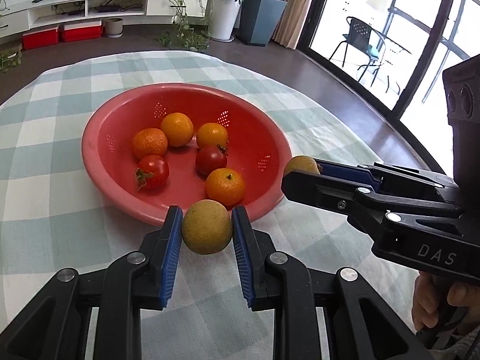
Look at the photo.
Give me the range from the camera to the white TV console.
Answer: 46.5 inches
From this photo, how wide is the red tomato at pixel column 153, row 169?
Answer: 1.3 inches
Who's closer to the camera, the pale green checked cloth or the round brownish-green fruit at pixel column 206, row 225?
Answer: the round brownish-green fruit
